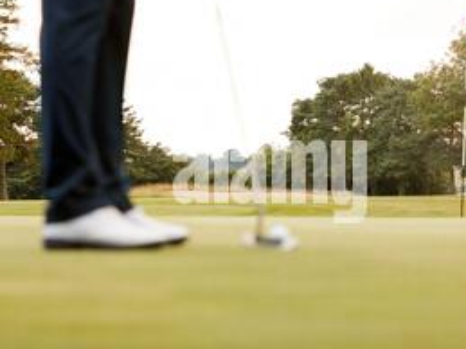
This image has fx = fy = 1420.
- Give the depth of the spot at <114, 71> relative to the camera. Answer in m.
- Around 3.14 m.
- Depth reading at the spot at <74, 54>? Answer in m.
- Around 2.99 m.
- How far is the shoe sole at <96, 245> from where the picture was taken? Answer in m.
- Around 3.02 m.
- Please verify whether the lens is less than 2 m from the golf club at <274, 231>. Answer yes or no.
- No.
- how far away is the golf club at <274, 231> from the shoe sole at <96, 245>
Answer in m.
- Around 0.47 m.
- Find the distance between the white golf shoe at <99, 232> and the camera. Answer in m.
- Around 3.01 m.
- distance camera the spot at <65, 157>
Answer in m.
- Around 3.02 m.
